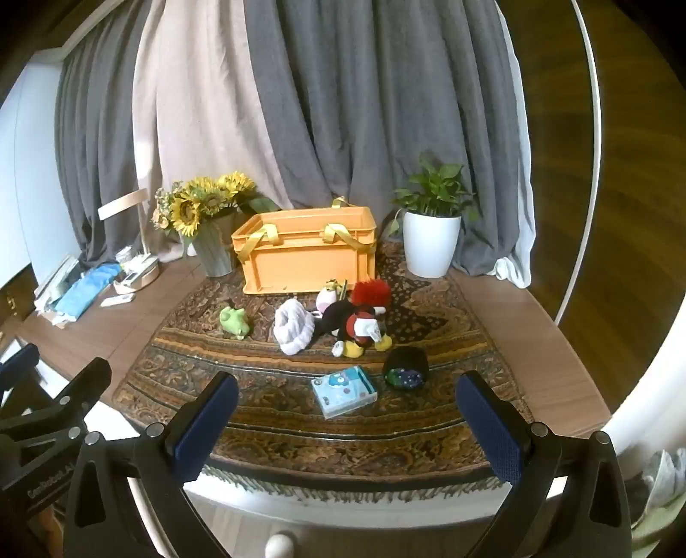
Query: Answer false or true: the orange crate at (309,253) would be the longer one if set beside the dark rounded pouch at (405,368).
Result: true
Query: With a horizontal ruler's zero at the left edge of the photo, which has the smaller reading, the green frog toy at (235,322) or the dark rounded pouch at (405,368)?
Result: the green frog toy
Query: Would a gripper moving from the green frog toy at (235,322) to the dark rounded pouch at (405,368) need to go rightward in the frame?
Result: yes
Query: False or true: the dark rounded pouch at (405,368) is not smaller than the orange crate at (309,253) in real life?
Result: false
